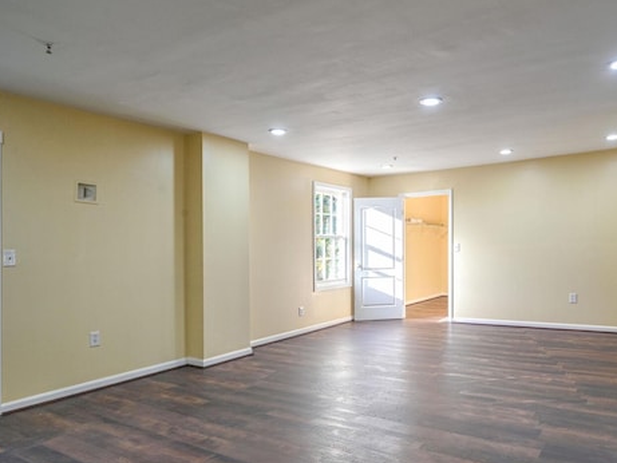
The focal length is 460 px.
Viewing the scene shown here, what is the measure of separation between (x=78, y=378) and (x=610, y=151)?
21.5ft

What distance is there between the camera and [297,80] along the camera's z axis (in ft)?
10.9

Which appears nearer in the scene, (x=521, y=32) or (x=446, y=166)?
(x=521, y=32)

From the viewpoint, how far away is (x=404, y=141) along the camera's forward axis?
516cm

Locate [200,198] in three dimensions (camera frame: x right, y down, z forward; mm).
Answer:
(-1101, -332, 4888)

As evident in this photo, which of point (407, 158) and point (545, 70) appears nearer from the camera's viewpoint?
point (545, 70)

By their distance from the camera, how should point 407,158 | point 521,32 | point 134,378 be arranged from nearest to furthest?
point 521,32 → point 134,378 → point 407,158

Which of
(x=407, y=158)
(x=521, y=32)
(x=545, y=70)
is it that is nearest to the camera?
(x=521, y=32)

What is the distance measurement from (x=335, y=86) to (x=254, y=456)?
2.56 meters

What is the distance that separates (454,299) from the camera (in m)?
6.96

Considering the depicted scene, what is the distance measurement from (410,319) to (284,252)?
263cm

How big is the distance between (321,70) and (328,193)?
160 inches

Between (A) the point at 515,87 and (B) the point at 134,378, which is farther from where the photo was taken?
(B) the point at 134,378

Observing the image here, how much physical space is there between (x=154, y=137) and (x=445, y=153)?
3.45 metres

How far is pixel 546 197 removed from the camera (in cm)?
619

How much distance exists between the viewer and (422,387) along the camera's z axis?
3797mm

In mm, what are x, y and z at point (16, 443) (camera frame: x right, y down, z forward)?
(-1847, 1359, 3067)

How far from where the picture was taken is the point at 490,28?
2.44m

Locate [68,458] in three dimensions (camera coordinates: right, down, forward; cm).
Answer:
(-140, 134, 280)

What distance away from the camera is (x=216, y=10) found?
2.36 m

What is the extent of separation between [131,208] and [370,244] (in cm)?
393

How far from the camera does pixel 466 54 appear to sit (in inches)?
110

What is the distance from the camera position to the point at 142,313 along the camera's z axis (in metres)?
4.60
